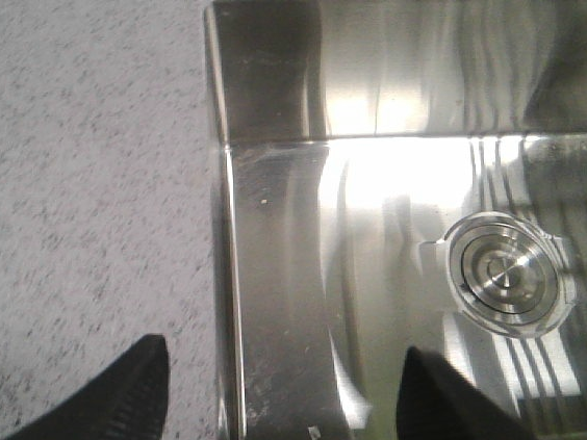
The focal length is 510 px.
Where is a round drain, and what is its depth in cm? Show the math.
Pixel: (505, 262)
Opposite edges: (493, 212), (520, 336)
Size in pixels = √((520 − 493)² + (336 − 212)²) = 127 px
Physical size ≈ 12.8 cm
Distance from the camera = focal length × physical size ÷ size in pixels = 510 × 12.8 ÷ 127 = 51.4 cm
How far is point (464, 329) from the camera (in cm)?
48.4
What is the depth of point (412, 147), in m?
0.56
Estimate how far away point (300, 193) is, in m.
0.52
